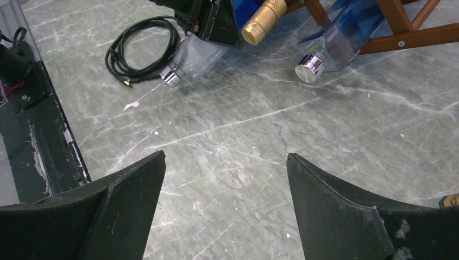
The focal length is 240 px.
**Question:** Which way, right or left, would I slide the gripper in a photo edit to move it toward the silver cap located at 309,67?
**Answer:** right

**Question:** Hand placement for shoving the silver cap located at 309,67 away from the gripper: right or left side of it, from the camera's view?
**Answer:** left

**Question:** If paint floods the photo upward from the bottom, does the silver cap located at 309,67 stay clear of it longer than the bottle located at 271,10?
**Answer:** no

